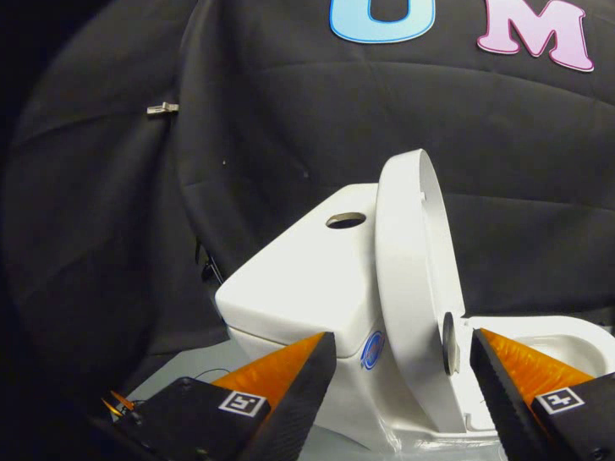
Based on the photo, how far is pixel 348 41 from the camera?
577 millimetres

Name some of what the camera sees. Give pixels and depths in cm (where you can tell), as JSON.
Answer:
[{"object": "white toilet", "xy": [331, 310]}, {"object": "toilet lid", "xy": [407, 284]}, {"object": "black cloth wall", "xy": [551, 166], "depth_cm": 51.2}]

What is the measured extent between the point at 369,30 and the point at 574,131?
65.6 cm

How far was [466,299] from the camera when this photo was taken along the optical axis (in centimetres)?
79.2

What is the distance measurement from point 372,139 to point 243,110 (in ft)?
1.381

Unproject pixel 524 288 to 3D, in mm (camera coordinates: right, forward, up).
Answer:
(701, 698, -238)

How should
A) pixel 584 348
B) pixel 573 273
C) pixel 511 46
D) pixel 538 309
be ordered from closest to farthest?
pixel 584 348
pixel 511 46
pixel 573 273
pixel 538 309

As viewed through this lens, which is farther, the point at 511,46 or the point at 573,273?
the point at 573,273

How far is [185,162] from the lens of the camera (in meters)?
0.884

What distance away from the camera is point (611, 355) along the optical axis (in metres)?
0.240

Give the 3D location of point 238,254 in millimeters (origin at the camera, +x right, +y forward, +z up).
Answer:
(-269, 1033, -99)

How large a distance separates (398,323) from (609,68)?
968 mm

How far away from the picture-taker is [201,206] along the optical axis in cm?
95.0

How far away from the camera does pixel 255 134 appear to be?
79.6 cm

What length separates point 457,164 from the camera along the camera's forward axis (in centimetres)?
62.0

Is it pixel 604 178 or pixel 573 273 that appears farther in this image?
pixel 573 273

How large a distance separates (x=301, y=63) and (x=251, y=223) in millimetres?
598

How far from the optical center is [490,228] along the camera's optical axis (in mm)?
659
